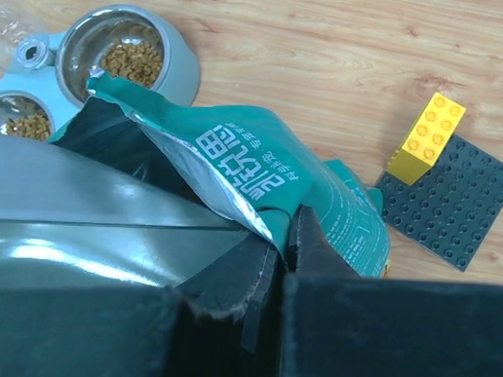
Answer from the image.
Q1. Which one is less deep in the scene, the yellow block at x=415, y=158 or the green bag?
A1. The green bag.

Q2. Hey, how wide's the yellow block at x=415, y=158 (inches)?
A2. ~1.3 inches.

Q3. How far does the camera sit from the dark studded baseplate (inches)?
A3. ~18.0 inches.

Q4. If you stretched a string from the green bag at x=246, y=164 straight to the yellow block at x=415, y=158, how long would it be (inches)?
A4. ~10.4 inches.

